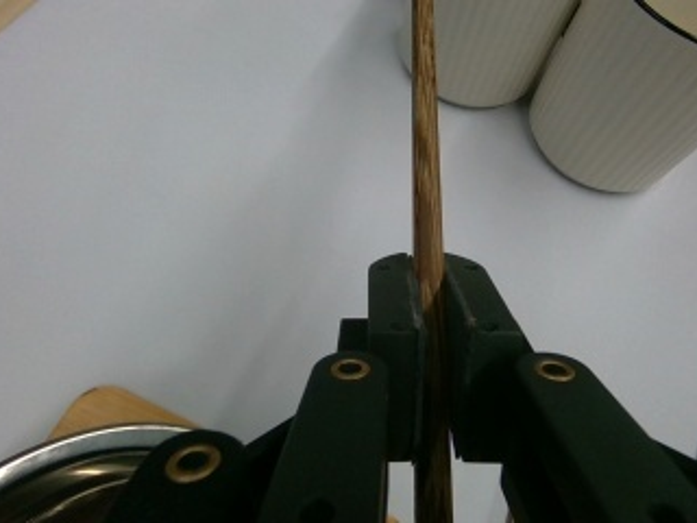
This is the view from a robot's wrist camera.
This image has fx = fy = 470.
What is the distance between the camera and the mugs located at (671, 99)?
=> ~7.2 inches
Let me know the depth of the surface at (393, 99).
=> ~10.5 inches
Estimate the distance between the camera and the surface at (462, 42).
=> ~9.0 inches
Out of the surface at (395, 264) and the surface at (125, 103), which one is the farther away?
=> The surface at (125, 103)
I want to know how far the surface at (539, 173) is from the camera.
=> ~9.9 inches
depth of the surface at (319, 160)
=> ~9.7 inches
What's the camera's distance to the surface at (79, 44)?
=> ~10.7 inches
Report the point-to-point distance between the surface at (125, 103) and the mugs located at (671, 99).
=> ~10.3 inches
